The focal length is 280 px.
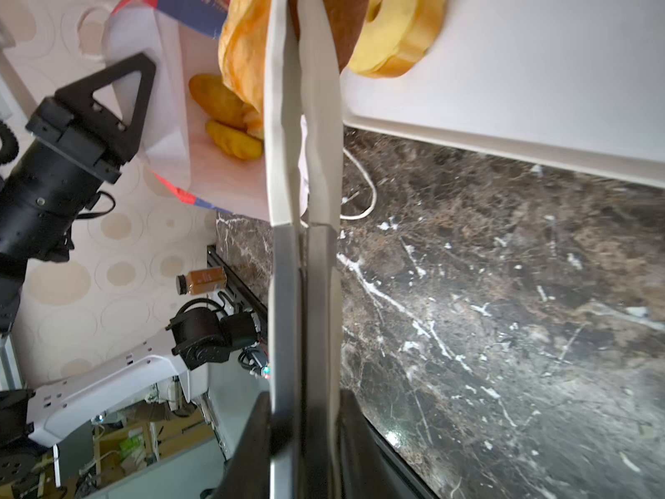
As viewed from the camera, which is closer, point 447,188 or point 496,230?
point 496,230

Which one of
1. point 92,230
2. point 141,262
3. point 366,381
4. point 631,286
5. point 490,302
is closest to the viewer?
point 631,286

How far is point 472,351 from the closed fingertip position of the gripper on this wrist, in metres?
0.196

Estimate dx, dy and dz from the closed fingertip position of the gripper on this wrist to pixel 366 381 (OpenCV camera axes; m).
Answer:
(0.049, 0.098, 0.245)

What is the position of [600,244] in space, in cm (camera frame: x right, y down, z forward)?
(15.8, -0.3, 18.1)

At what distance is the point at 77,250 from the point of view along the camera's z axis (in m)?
0.547

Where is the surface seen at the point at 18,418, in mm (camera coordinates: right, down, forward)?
(-401, 202, 320)

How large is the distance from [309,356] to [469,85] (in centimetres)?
23.0

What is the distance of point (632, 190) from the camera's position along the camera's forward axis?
0.170 metres

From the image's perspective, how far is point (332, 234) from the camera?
0.080m

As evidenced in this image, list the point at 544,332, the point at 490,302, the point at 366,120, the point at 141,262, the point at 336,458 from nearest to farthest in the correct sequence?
the point at 336,458 < the point at 544,332 < the point at 490,302 < the point at 366,120 < the point at 141,262

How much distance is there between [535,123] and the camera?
0.195 m

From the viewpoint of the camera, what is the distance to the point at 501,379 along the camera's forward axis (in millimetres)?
230

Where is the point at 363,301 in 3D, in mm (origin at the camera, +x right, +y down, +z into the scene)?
(35, 56, 328)

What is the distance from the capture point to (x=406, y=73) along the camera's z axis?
0.256 meters

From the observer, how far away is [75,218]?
0.247 m

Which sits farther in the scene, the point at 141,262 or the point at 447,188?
the point at 141,262

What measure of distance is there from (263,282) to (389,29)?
1.336 feet

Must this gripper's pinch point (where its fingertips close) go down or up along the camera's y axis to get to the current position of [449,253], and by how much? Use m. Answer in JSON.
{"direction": "up", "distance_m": 0.047}

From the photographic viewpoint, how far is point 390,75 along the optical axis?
0.802 feet

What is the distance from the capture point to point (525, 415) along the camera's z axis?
22.0cm

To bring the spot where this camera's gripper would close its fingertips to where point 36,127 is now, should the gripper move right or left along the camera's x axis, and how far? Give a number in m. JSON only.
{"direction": "left", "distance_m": 0.210}

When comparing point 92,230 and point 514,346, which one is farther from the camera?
point 92,230

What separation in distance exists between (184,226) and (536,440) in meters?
0.721

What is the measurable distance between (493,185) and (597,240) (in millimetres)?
67

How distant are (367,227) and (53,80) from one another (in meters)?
0.614

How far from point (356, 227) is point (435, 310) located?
4.63 inches
